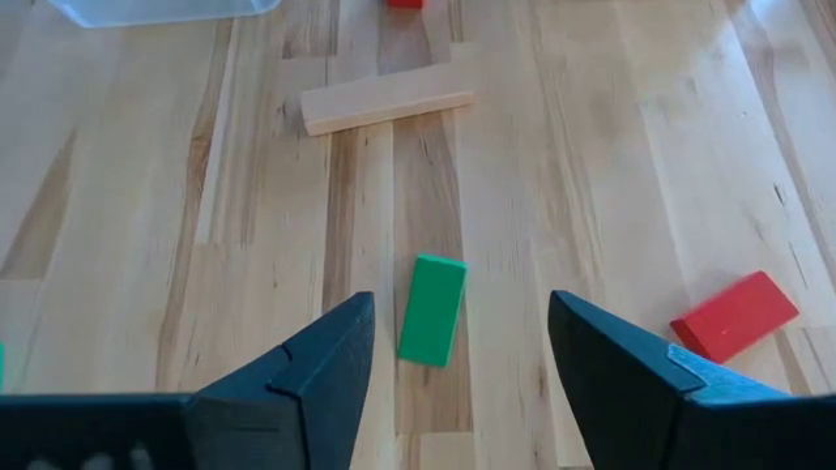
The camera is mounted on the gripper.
Question: I want to touch the green block at <427, 333>. How should I move, in my own frame? In centimeters, please.
Answer: Left by 1.0 centimeters / down by 8.4 centimeters / forward by 11.5 centimeters

Question: left shift needed to align gripper with the plain light wooden block at <382, 98>? True or false?
Answer: True

Question: whats the distance gripper tips -> the red block at <750, 308>
In centimeters, please.
Answer: 22.2 centimeters

Question: Which way, up or down in the wrist camera picture, should the jaws move so they point straight at the plain light wooden block at <382, 98>?
Answer: Up

